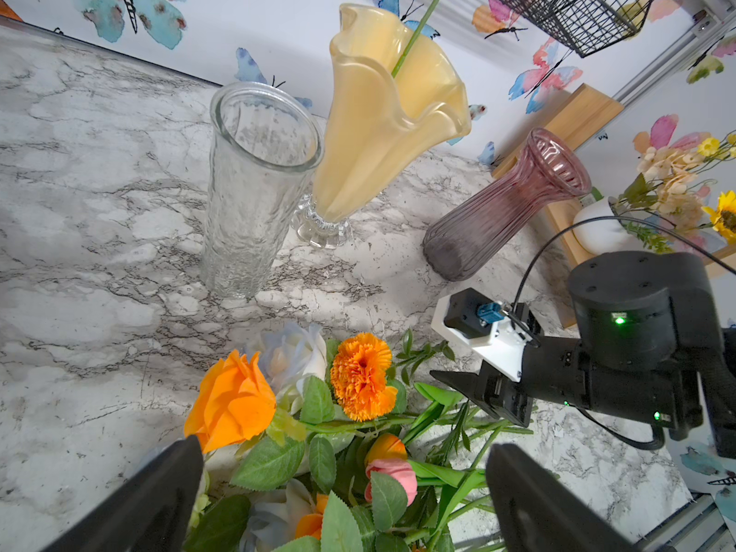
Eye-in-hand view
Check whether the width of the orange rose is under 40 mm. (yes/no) No.
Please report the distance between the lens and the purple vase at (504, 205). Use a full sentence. The distance between the lens and the purple vase at (504, 205) is 390 mm.
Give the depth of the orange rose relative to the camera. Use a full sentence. The orange rose sits 201 mm from the camera.
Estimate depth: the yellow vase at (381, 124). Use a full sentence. The camera sees the yellow vase at (381, 124) at a depth of 249 mm.
